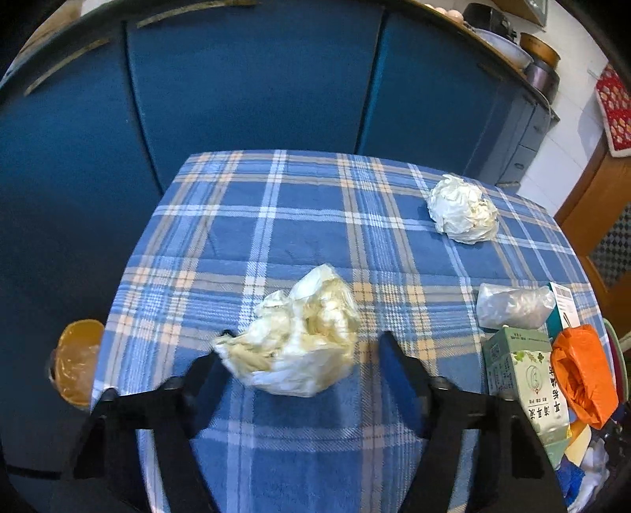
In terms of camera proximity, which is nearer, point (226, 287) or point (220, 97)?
point (226, 287)

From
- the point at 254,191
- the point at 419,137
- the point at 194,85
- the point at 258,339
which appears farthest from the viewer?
the point at 419,137

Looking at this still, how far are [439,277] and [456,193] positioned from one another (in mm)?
64

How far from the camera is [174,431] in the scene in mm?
47

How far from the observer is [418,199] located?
0.209 meters

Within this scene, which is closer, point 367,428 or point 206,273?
point 367,428

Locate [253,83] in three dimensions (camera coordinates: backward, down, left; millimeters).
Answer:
(-260, -258, 79)

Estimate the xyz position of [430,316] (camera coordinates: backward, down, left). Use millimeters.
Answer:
(-140, 30, -77)

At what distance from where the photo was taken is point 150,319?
4.89 inches

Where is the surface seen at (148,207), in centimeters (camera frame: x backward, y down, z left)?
(-33.4, -10.3, 27.1)

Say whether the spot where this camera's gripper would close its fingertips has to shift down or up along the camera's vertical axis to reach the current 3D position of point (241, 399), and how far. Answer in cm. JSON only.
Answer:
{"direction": "down", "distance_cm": 3.1}

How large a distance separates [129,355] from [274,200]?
15.5 cm

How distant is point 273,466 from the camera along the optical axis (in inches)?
3.45

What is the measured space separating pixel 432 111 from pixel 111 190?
0.637 m

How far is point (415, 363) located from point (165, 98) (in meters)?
0.376

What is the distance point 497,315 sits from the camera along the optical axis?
0.123 meters

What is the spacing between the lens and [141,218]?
1.122 ft

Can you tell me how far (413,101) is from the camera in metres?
0.370

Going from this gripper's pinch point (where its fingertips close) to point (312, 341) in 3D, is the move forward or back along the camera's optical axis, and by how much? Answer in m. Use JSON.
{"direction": "back", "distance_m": 0.047}

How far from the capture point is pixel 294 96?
300mm

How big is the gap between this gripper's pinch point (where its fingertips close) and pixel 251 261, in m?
0.060

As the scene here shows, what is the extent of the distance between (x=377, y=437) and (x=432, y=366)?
52 mm

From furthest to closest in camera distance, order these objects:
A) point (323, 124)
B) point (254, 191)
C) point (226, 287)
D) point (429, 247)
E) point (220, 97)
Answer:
point (323, 124) → point (220, 97) → point (254, 191) → point (429, 247) → point (226, 287)

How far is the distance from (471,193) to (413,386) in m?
0.152

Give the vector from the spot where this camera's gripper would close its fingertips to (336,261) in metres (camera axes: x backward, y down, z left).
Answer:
(-0.029, -0.040, -0.018)

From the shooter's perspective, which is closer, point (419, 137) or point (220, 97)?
point (220, 97)

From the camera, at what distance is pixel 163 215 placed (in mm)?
174
